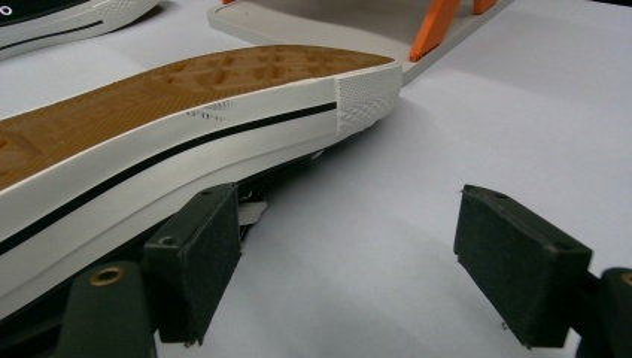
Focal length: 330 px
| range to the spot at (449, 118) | 20.7 centimeters |
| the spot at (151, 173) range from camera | 10.8 centimeters |
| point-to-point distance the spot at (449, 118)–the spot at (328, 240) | 11.8 centimeters |
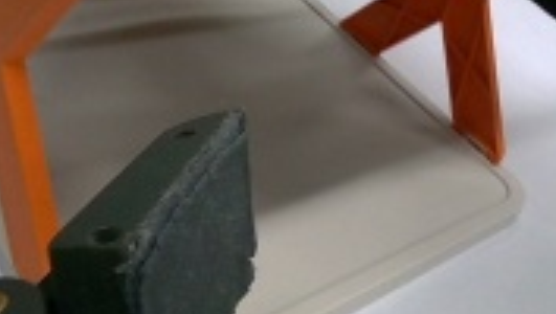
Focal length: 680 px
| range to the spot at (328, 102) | 38.4 centimeters |
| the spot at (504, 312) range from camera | 30.7 centimeters |
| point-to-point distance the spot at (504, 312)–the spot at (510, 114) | 17.2 centimeters |
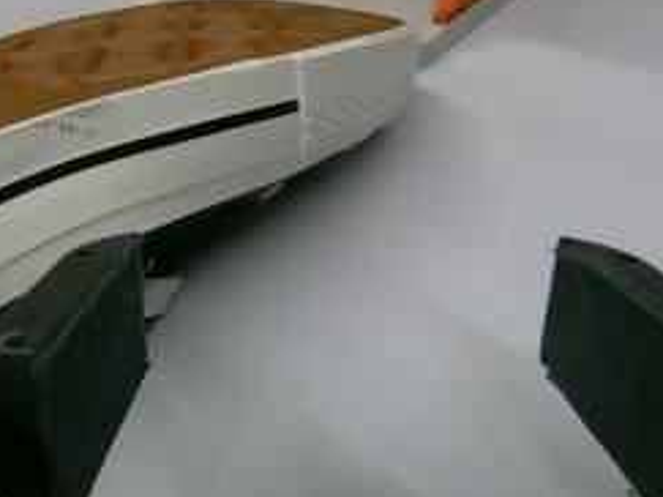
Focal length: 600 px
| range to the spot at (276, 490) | 13.2 centimeters |
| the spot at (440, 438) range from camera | 13.9 centimeters |
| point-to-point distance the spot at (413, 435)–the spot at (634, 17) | 22.3 centimeters |
